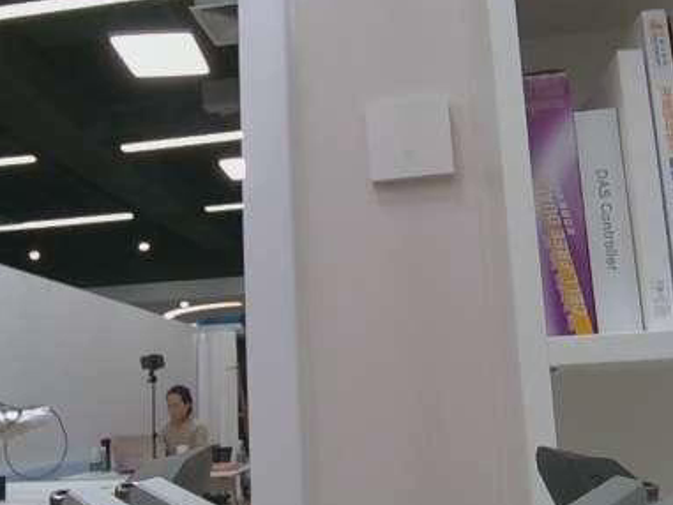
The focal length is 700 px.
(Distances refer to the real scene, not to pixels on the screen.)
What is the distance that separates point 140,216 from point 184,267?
27.09 inches

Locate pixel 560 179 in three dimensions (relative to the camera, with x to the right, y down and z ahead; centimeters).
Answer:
(16.2, -5.3, 50.5)

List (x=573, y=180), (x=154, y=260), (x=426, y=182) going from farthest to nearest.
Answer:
(x=154, y=260) > (x=426, y=182) > (x=573, y=180)

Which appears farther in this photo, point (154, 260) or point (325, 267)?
point (154, 260)

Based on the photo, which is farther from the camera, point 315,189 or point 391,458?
point 315,189

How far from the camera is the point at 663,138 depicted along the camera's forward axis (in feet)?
1.620

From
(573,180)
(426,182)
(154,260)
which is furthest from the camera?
(154,260)

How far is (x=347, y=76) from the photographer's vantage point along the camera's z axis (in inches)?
29.50

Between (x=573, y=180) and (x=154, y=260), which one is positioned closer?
(x=573, y=180)

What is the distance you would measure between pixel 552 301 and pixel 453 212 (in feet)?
0.748

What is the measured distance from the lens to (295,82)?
0.757 meters

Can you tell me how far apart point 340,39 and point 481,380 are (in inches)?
15.32

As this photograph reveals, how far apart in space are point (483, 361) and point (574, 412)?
0.096m

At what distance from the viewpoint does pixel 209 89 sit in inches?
224.28

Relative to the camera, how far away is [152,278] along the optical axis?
647.0cm

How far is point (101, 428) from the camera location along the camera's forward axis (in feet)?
17.289

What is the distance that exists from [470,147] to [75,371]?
16.358ft

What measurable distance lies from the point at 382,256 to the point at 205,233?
588.7 cm

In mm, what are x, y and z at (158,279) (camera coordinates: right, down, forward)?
(-1668, 259, 6455)

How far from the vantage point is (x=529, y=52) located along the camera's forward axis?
71.6 cm

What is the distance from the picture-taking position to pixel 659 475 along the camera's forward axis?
61.5 centimetres

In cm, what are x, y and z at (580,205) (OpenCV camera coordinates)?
(17.4, -3.3, 49.9)

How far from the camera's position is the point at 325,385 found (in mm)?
685
